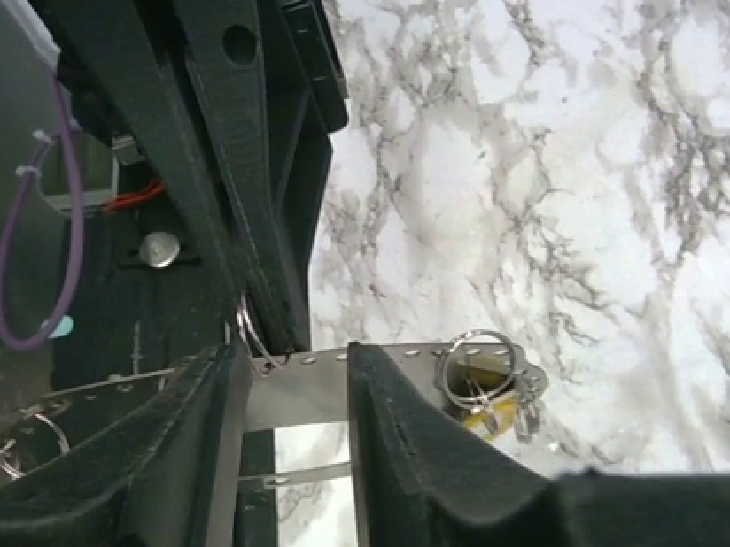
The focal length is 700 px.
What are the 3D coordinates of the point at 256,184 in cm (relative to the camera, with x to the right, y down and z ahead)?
(-2.7, -2.2, 17.1)

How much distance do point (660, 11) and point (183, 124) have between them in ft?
1.756

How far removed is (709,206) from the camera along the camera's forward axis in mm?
506

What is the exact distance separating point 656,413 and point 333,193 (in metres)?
0.266

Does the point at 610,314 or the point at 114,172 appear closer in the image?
the point at 610,314

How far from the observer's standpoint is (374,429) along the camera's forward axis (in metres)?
0.098

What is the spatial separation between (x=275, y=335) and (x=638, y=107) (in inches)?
18.00

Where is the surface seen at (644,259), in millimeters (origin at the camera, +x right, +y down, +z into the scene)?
(192, -10, 491)

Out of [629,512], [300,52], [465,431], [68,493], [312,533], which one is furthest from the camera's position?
[312,533]

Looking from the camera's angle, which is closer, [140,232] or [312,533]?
[312,533]

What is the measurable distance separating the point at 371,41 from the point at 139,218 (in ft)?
0.800

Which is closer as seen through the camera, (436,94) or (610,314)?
(610,314)

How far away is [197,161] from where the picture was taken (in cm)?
17.0

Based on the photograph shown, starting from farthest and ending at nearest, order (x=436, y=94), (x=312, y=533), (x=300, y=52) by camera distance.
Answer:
(x=436, y=94) → (x=312, y=533) → (x=300, y=52)

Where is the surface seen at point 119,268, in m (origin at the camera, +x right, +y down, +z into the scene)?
(-0.182, -0.004, 0.504)

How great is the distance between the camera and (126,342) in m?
0.481

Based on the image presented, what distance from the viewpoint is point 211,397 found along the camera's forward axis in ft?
0.355

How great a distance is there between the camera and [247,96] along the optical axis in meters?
0.166

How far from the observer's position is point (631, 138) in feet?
1.748

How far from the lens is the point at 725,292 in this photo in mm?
479

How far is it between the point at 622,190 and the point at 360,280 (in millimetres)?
202

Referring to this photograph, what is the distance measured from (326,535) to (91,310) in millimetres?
230

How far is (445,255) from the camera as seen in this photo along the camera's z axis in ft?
1.639
